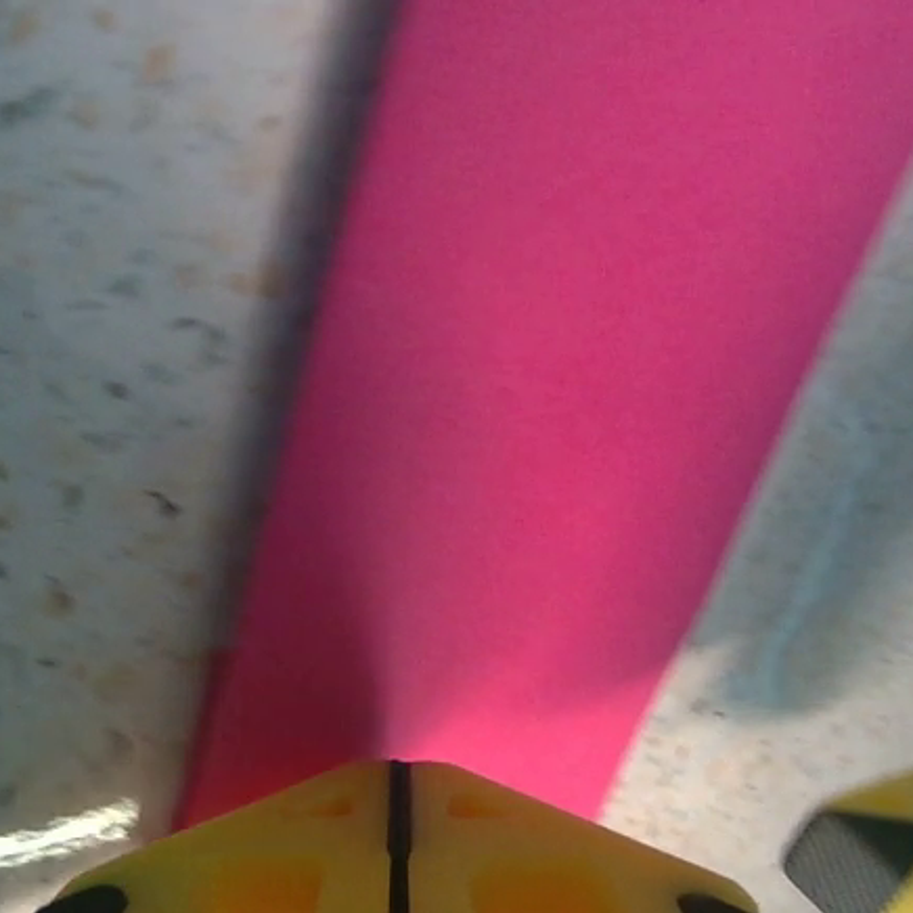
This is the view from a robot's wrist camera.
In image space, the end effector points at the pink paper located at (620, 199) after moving up.
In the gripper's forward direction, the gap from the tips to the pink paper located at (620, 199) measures 29 mm.
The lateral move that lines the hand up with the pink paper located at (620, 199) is 24 mm right.
